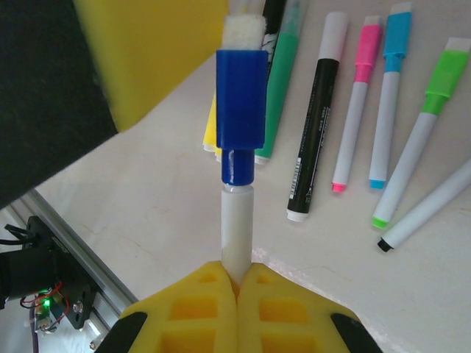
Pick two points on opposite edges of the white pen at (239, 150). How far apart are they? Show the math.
Actual span ≈ 6.9 cm
Edges: (238, 284), (242, 15)
Span in the image = √((242 - 238)² + (284 - 15)²) = 269 px
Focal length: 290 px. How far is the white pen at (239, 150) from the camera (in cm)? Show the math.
Depth = focal length · actual span / span in the image = 290 · 6.9 / 269 = 7.4 cm
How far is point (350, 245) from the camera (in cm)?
19.3
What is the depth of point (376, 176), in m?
0.18
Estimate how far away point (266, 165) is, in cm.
23.1
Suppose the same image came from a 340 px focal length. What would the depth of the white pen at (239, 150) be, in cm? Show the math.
Depth = focal length · actual span / span in the image = 340 · 6.9 / 269 = 8.7 cm
